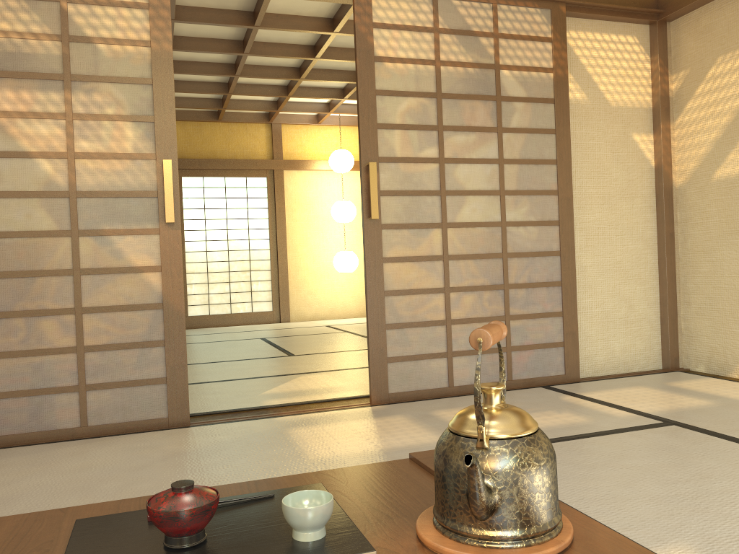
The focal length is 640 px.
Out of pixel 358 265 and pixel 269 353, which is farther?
pixel 358 265

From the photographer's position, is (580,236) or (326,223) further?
(326,223)

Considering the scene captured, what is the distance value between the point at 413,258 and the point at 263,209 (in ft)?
20.0

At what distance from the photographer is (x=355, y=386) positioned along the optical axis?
3.96 meters

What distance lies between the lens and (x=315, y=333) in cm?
743

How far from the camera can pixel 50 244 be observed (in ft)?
9.65

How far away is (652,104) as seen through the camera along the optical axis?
4137mm

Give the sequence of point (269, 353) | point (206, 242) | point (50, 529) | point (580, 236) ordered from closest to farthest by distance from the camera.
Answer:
point (50, 529), point (580, 236), point (269, 353), point (206, 242)

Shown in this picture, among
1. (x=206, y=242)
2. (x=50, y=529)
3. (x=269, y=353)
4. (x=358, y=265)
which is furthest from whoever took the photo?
(x=358, y=265)

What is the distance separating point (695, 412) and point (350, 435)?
5.21ft

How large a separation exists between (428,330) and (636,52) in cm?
229

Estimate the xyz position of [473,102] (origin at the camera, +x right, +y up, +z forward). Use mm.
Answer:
(591, 991, 3626)

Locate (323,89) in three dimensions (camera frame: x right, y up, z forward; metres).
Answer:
(-0.58, 2.36, 8.05)

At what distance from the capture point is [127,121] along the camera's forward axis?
3046 mm

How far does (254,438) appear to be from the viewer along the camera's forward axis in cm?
280

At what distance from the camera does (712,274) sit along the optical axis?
388 cm

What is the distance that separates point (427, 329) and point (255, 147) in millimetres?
6396

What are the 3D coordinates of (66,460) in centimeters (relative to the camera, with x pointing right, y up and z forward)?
(-122, -74, 259)

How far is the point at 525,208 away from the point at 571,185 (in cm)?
34

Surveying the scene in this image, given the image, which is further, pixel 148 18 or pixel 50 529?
pixel 148 18

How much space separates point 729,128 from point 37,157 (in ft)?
12.2

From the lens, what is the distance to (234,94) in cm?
770

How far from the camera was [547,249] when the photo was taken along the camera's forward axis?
12.4 feet
